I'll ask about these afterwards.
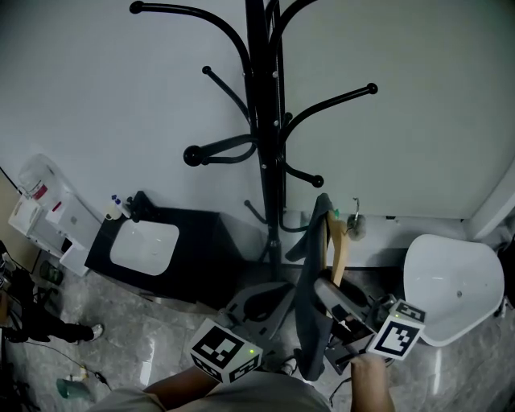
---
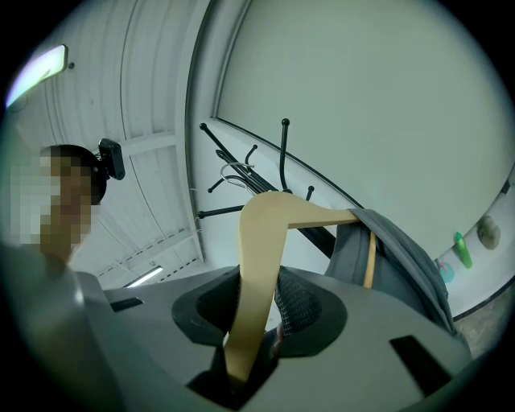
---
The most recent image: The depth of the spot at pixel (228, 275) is 8.3 centimeters.
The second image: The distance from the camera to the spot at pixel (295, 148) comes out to 66.9 centimeters.
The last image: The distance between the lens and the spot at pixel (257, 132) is 80.4 centimeters.
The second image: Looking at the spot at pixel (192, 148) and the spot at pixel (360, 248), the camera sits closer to the spot at pixel (360, 248).
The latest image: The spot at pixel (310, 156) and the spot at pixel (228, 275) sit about 71.3 centimeters from each other.
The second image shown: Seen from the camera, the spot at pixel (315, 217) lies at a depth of 12.8 centimeters.
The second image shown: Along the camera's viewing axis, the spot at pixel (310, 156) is 63.1 centimeters out.
